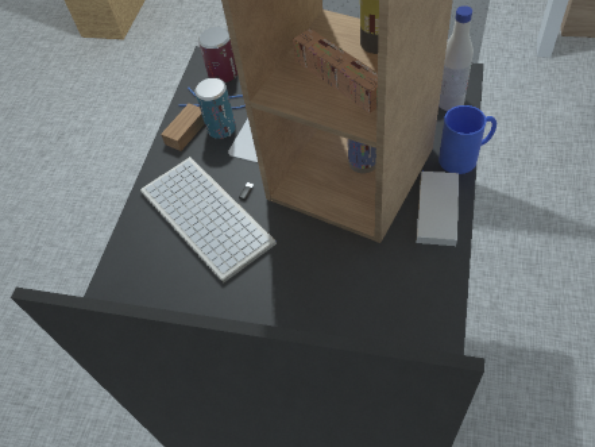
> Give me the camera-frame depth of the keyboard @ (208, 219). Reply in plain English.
Depth: 120 cm.
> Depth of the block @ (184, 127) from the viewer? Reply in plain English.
That's 134 cm.
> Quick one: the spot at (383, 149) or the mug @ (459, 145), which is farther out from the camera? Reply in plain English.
It would be the mug @ (459, 145).
